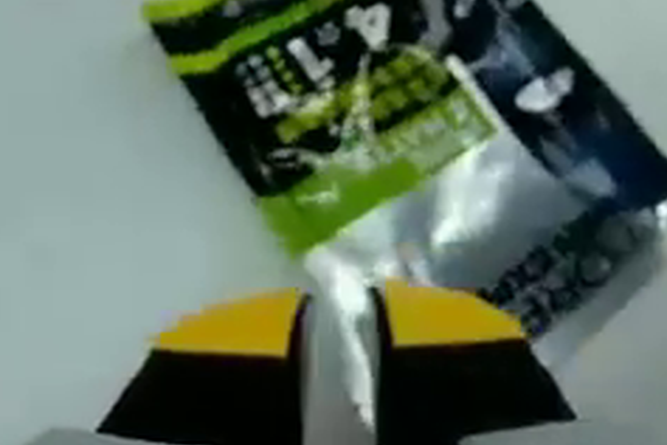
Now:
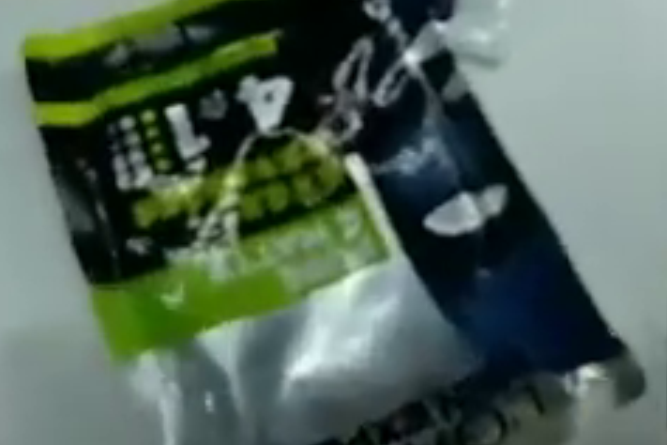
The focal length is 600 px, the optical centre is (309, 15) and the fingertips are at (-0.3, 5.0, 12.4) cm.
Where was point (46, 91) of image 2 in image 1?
[175, 46]
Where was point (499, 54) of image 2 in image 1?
out of view
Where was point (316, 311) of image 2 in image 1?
[447, 183]
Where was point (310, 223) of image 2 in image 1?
[428, 115]
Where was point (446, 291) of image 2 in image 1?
[544, 153]
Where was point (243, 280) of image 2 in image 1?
[384, 168]
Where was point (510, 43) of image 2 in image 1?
out of view
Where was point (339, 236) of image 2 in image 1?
[452, 121]
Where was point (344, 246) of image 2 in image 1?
[458, 128]
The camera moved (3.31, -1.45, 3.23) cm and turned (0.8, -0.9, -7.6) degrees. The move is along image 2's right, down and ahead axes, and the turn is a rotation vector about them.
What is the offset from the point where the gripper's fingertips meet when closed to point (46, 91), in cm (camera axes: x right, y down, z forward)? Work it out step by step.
Same point in image 1: (175, 46)
Lens distortion: too large to triangulate
Estimated depth: about 15.8 cm
Right of the camera: about -7.5 cm
Down from the camera: about 2.2 cm
From the fingertips = (right, down, depth) - fingertips = (-7.5, 2.2, 15.8) - (-0.3, 5.0, 12.4) = (-7.2, -2.8, 3.4) cm
Between the fingers? no
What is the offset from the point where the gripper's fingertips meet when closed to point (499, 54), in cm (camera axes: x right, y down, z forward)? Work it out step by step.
Same point in image 1: out of view, so can't triangulate
Estimated depth: about 17.7 cm
Right of the camera: about 5.8 cm
Down from the camera: about 1.2 cm
From the fingertips = (right, down, depth) - fingertips = (5.8, 1.2, 17.7) - (-0.3, 5.0, 12.4) = (6.1, -3.8, 5.3) cm
Between the fingers? no
